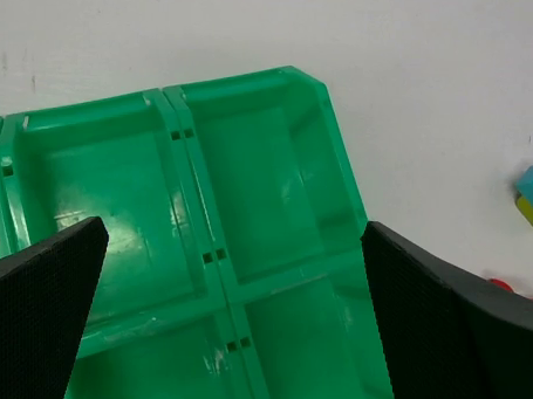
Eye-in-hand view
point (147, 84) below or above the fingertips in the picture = Above.
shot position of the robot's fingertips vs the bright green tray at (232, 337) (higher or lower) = Higher.
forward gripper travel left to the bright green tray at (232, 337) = 3.2cm.
